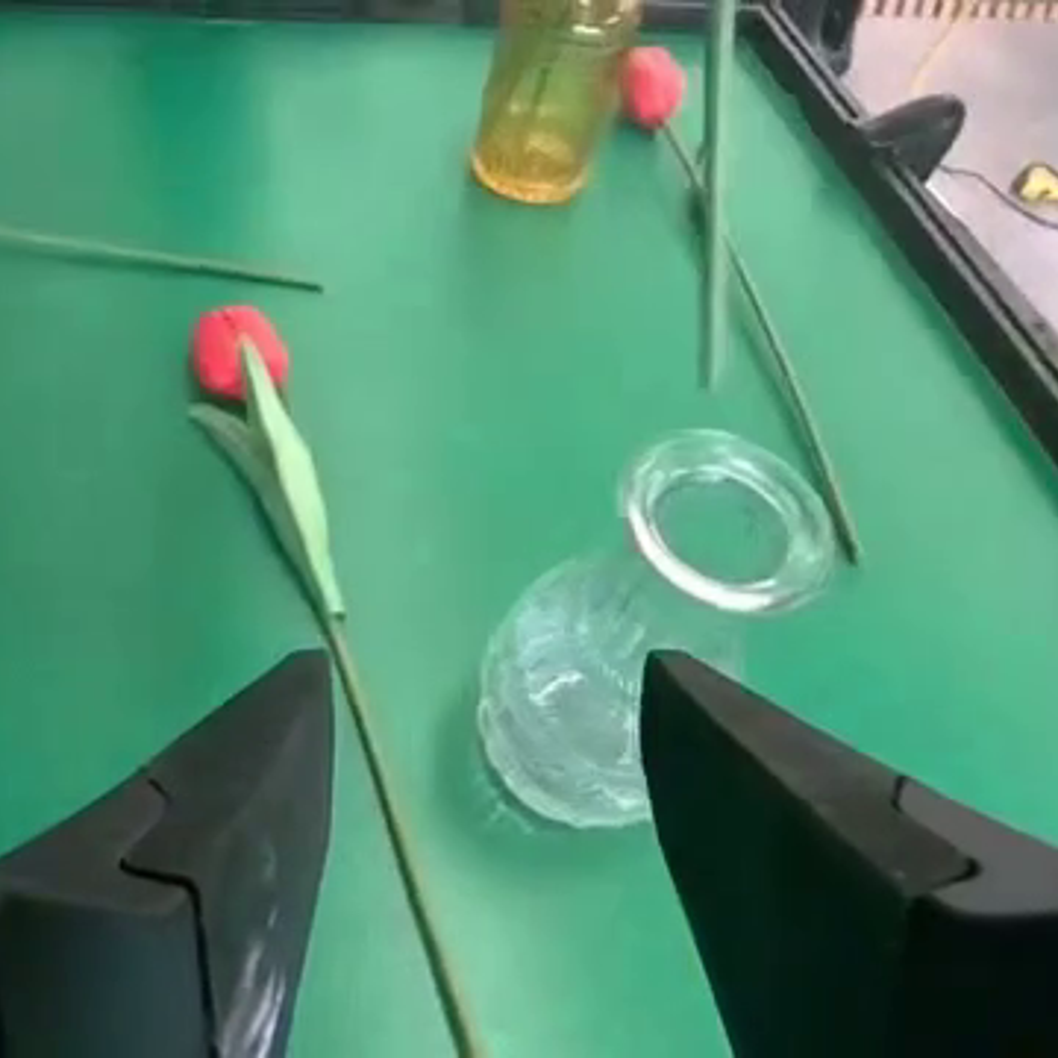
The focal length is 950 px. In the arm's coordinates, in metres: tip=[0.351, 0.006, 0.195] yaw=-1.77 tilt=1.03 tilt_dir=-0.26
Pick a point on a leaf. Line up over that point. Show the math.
Leaf: at (292, 465)
Spot straight below the gripper: (363, 1038)
Gap right in the image: about -0.033 m
Gap up in the image: about 0.179 m
Image right, in the arm's axes = (cos(yaw), sin(yaw)) = (cos(-1.77), sin(-1.77)) = (-0.198, -0.980)
Image up, in the arm's axes = (-sin(yaw), cos(yaw)) = (0.980, -0.198)
Move = gap right * image right + gap up * image up = -0.033 * (-0.198, -0.980) + 0.179 * (0.980, -0.198) = (0.182, -0.003) m
Goal = tip + move = (0.351, 0.006) + (0.182, -0.003) = (0.533, 0.003) m
Length of the move = sqrt(0.182^2 + (-0.003)^2) = 0.182 m
Lined up already (within 0.02 m)? 0.182 >= 0.02, so no
